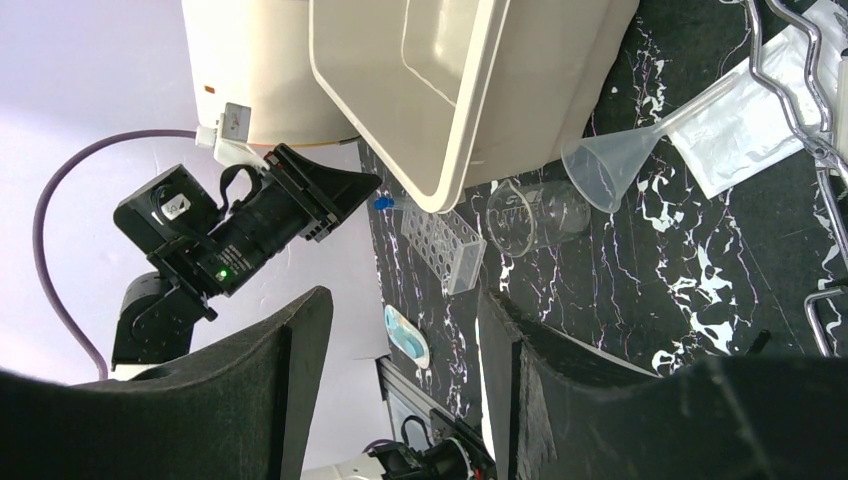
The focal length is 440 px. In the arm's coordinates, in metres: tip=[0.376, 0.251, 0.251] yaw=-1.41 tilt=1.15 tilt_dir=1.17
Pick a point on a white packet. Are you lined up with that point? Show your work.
White packet: at (734, 139)
Where the gripper would land if lowered vertically: (758, 207)
Gap right in the picture ~ -0.020 m
Gap up in the picture ~ 0.038 m
Picture right, in the arm's axes = (cos(yaw), sin(yaw)) = (cos(-1.41), sin(-1.41)) = (0.160, -0.987)
Picture up, in the arm's axes = (-sin(yaw), cos(yaw)) = (0.987, 0.160)
Move = gap right * picture right + gap up * picture up = -0.020 * (0.160, -0.987) + 0.038 * (0.987, 0.160) = (0.034, 0.026) m
Goal = tip + move = (0.376, 0.251) + (0.034, 0.026) = (0.410, 0.277) m
Distance to move = sqrt(0.034**2 + 0.026**2) = 0.043 m
Lined up (within 0.02 m)? 0.043 >= 0.02, so no
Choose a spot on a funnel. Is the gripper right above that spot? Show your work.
Funnel: at (605, 159)
Where the gripper would land if lowered vertically: (758, 207)
Gap right in the picture ~ -0.083 m
Gap up in the picture ~ 0.019 m
Picture right, in the arm's axes = (cos(yaw), sin(yaw)) = (cos(-1.41), sin(-1.41)) = (0.160, -0.987)
Picture up, in the arm's axes = (-sin(yaw), cos(yaw)) = (0.987, 0.160)
Move = gap right * picture right + gap up * picture up = -0.083 * (0.160, -0.987) + 0.019 * (0.987, 0.160) = (0.005, 0.085) m
Goal = tip + move = (0.376, 0.251) + (0.005, 0.085) = (0.381, 0.336) m
Distance to move = sqrt(0.005**2 + 0.085**2) = 0.085 m
Lined up (within 0.02 m)? 0.085 >= 0.02, so no
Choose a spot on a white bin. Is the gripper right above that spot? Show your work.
White bin: at (525, 67)
Where the gripper would land if lowered vertically: (758, 207)
Gap right in the picture ~ -0.087 m
Gap up in the picture ~ 0.076 m
Picture right, in the arm's axes = (cos(yaw), sin(yaw)) = (cos(-1.41), sin(-1.41)) = (0.160, -0.987)
Picture up, in the arm's axes = (-sin(yaw), cos(yaw)) = (0.987, 0.160)
Move = gap right * picture right + gap up * picture up = -0.087 * (0.160, -0.987) + 0.076 * (0.987, 0.160) = (0.061, 0.098) m
Goal = tip + move = (0.376, 0.251) + (0.061, 0.098) = (0.437, 0.349) m
Distance to move = sqrt(0.061**2 + 0.098**2) = 0.115 m
Lined up (within 0.02 m)? 0.115 >= 0.02, so no
